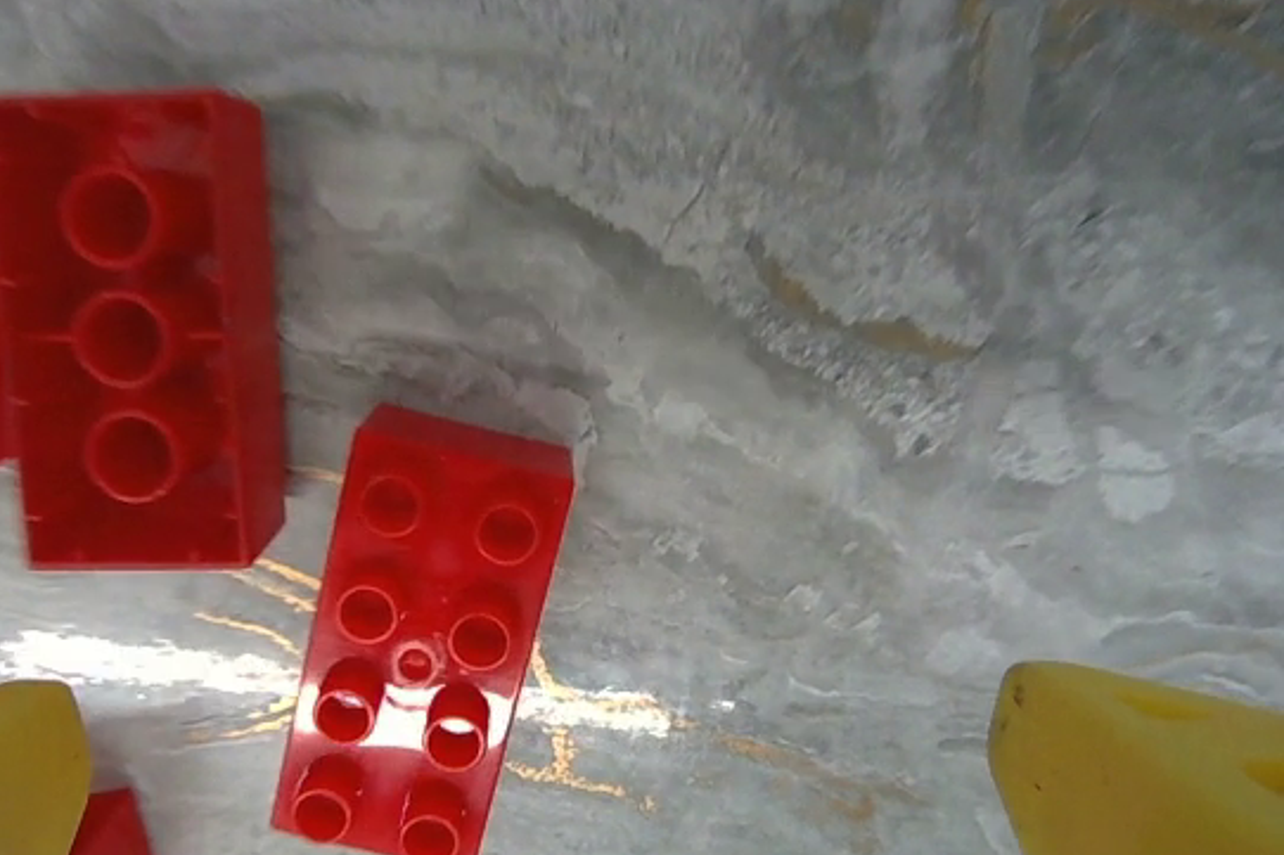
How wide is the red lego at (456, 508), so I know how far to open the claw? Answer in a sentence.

A grasp on the red lego at (456, 508) requires a jaw opening of about 1.2 in.

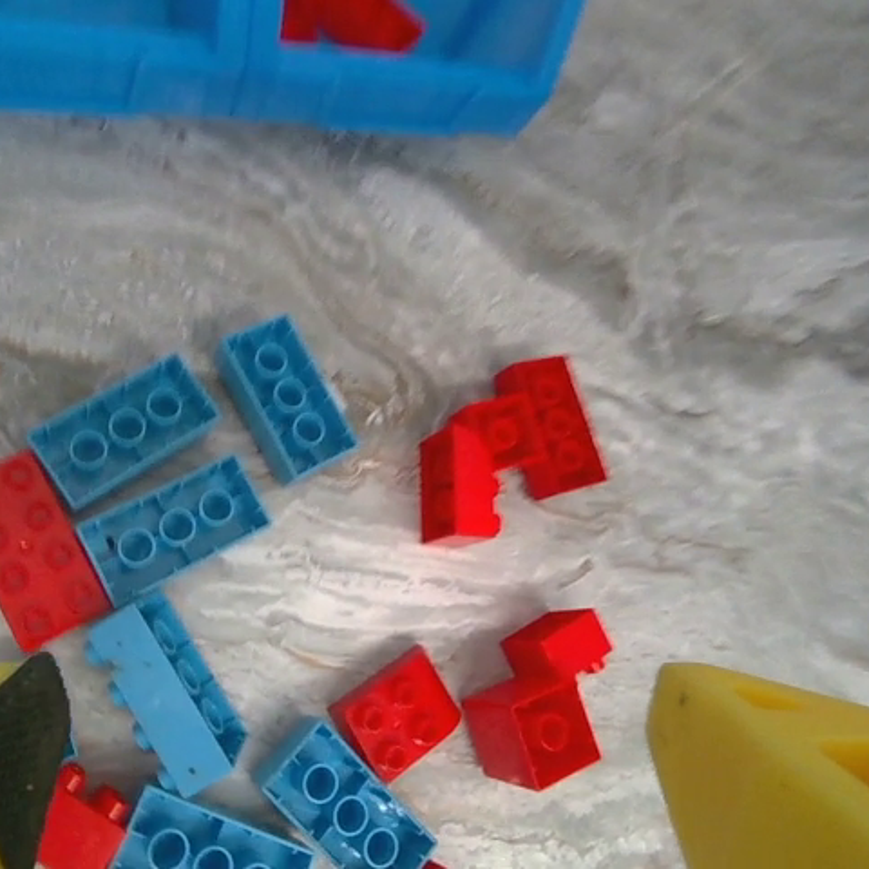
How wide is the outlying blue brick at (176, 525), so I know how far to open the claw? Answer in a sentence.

A grasp on the outlying blue brick at (176, 525) requires a jaw opening of about 1.2 in.

